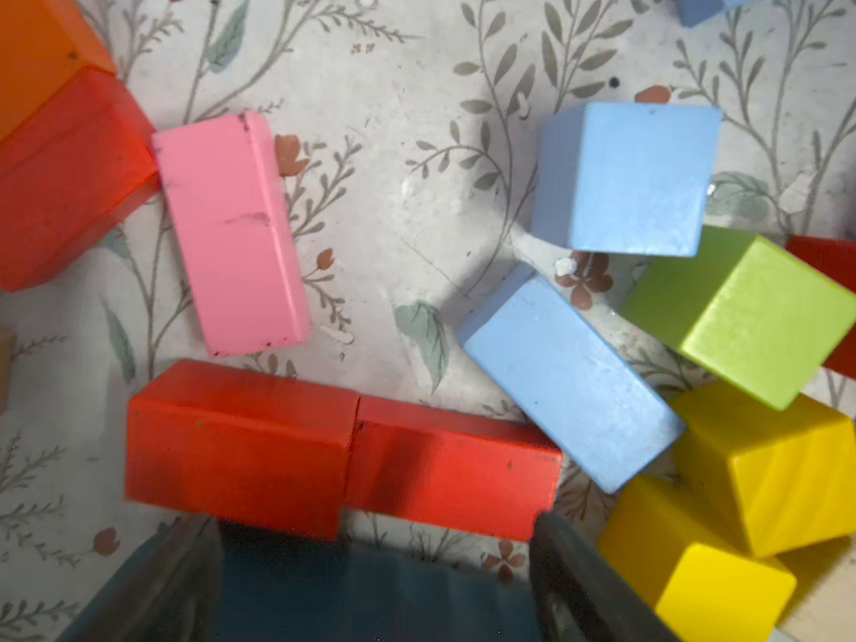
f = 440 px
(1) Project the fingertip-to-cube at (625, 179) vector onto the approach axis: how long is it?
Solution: I'd say 3.5 cm.
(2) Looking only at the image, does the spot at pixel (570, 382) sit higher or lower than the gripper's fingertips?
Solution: In the image, the spot at pixel (570, 382) appears higher than the gripper's fingertips.
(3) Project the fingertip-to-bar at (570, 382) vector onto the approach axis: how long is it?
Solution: I'd say 3.0 cm.
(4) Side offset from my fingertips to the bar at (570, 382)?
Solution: Estimate: 4.9 cm to the right.
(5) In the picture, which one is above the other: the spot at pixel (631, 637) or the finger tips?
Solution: The finger tips appear above the spot at pixel (631, 637) in the picture.
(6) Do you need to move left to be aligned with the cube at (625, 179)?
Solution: no
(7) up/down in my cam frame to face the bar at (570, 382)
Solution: That's a move up.
